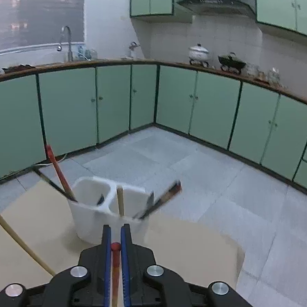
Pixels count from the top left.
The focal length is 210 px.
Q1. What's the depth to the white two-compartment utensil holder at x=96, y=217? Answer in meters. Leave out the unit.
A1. 0.338

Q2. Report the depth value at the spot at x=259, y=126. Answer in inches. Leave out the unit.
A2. 68.9

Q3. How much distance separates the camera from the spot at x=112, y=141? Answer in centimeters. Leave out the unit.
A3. 203.5

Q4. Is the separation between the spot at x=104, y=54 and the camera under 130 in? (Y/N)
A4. Y

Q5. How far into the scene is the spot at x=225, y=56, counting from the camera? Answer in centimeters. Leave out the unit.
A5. 190.2

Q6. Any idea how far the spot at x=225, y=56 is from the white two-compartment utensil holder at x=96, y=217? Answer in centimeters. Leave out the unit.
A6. 210.2

